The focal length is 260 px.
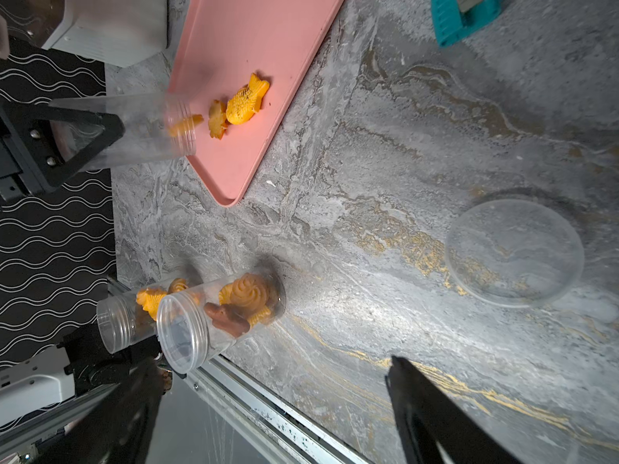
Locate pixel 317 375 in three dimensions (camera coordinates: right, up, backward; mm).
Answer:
(6, -143, -284)

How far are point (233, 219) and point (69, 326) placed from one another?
61.6 cm

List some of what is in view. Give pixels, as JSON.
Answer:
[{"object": "clear jar", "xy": [145, 128]}, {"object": "clear round lid", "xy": [516, 253]}]

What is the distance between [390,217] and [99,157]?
11.43 inches

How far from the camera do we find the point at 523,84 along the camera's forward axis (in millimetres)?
174

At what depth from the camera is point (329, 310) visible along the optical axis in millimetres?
267

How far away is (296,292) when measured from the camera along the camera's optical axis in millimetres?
288

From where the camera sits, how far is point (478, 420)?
0.678 ft

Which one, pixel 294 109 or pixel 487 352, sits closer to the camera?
pixel 487 352

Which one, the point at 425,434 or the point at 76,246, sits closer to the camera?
the point at 425,434

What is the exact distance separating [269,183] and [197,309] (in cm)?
14.8

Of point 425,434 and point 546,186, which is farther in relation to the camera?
point 546,186

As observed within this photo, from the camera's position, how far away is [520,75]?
6.86 inches

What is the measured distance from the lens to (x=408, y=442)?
3.75 inches

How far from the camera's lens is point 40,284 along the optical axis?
53.1 centimetres

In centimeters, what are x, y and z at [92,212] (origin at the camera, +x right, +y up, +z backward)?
(-55.9, 4.7, -59.8)

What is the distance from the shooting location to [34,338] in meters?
0.532

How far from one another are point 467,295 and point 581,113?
0.116 metres
